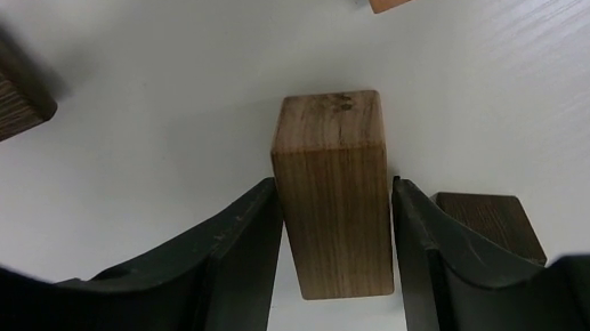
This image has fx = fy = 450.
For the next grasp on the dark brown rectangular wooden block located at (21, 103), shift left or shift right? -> Left, as far as I can tell.
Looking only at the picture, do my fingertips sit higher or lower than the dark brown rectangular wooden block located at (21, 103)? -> In the picture, the fingertips appear lower than the dark brown rectangular wooden block located at (21, 103).
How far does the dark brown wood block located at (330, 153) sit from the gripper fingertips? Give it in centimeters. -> 3.5 cm from the fingertips.
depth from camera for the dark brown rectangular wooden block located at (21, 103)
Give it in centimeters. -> Depth: 11.7 cm.
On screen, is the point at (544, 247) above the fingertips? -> No.
